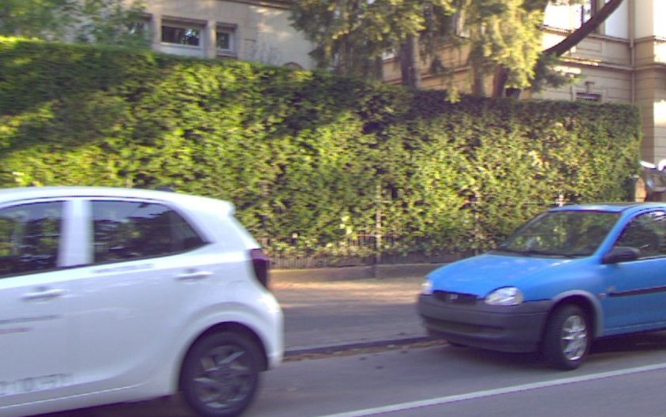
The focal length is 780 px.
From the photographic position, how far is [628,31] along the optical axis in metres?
24.9

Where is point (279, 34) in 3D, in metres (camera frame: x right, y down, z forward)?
(-1.28, -3.97, 18.21)

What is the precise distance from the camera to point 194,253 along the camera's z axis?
504cm

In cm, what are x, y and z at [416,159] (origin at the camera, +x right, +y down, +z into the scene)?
(142, -82, 1340)

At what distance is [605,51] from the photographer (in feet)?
79.6

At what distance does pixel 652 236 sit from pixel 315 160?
585 centimetres

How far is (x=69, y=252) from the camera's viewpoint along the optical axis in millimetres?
4584

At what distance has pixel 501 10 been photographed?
12.3 m

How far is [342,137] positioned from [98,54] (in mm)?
4061

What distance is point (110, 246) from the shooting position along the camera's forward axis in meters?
4.71

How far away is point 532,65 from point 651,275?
7.22m

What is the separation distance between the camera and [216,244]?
5.13 m

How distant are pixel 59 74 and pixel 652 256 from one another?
7489mm

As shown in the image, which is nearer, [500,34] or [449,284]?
[449,284]

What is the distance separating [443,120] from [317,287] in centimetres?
496

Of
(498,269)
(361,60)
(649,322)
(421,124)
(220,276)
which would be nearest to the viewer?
(220,276)

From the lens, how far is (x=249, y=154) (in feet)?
38.3

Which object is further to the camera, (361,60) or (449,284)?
(361,60)

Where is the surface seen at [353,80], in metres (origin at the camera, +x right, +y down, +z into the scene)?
(0.32, -2.05, 12.86)

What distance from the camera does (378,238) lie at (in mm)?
12967

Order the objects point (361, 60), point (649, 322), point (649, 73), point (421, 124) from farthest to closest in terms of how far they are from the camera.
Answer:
point (649, 73) > point (361, 60) > point (421, 124) > point (649, 322)

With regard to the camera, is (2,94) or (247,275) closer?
(247,275)

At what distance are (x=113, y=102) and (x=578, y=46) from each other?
1738 centimetres
